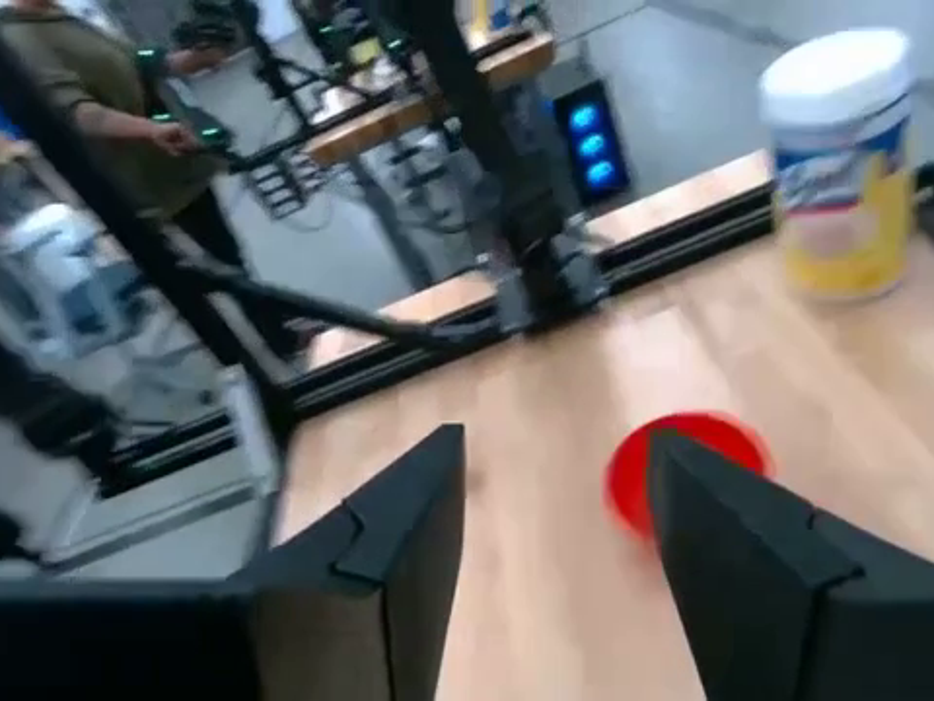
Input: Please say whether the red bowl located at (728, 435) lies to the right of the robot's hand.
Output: yes
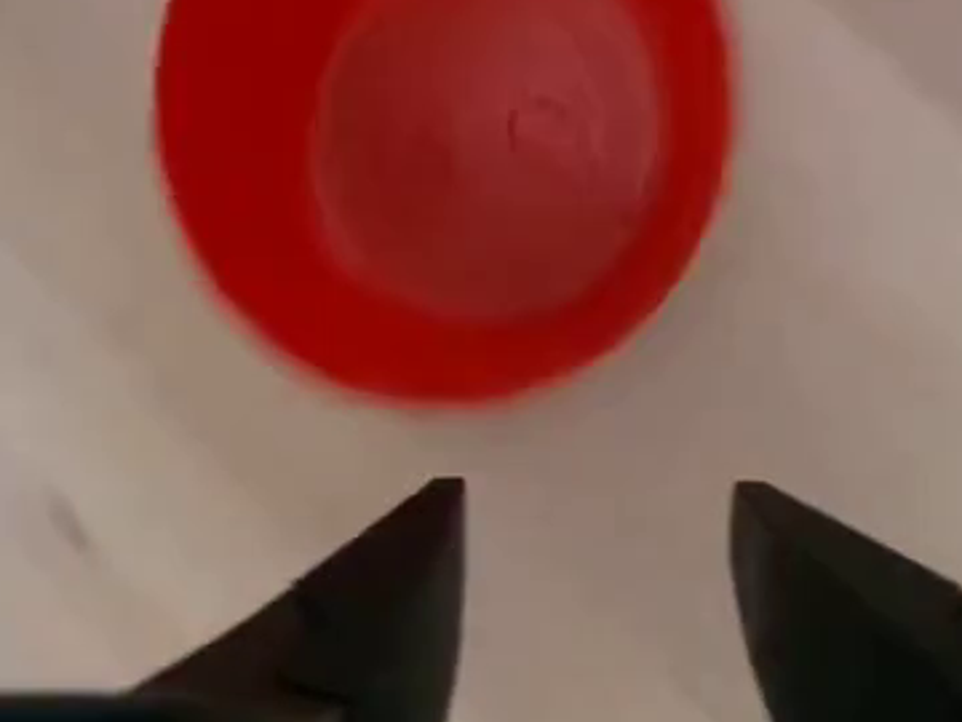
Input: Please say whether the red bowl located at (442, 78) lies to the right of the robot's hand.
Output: no
